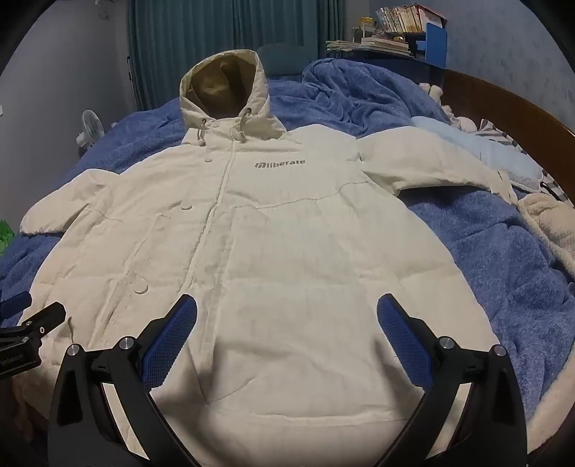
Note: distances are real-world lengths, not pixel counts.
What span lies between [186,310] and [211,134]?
44.7 cm

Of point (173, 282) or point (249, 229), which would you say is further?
point (249, 229)

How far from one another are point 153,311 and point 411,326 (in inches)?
7.03

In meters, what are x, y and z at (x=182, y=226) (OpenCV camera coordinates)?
(-0.129, -0.012, 0.246)

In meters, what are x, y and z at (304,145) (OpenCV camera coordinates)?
(0.029, -0.172, 0.398)

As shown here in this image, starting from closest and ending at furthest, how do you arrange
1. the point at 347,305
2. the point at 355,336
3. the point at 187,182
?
the point at 355,336
the point at 347,305
the point at 187,182

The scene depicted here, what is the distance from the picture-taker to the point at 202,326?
0.460 ft

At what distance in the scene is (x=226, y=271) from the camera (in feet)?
0.612

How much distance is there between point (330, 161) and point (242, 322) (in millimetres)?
287

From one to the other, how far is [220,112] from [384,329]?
600 millimetres

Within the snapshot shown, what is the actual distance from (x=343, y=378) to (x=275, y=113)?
0.708 metres

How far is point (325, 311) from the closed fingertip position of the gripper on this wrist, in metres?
0.036

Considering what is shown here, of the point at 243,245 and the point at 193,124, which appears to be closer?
the point at 243,245

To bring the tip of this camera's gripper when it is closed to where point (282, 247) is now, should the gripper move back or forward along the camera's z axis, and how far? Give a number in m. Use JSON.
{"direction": "forward", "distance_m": 0.080}

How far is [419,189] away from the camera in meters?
0.295

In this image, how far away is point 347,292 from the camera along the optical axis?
16.3 centimetres

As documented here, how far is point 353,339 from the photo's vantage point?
0.423 ft

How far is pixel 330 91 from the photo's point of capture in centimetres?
70.8

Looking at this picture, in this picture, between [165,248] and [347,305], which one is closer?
[347,305]

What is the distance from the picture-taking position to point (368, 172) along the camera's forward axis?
0.299 m

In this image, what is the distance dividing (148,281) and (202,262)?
0.057 metres

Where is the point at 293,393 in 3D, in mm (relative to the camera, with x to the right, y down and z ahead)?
(2, 87, 100)

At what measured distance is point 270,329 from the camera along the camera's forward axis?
0.137 m

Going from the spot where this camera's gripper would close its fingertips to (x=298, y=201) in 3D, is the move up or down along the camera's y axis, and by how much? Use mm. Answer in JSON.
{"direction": "up", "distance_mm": 81}

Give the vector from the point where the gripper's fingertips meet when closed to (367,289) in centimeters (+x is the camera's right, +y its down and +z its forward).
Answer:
(6.0, 0.6, 3.5)

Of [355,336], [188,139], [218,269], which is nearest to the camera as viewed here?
[355,336]

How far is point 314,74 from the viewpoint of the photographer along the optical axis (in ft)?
2.493
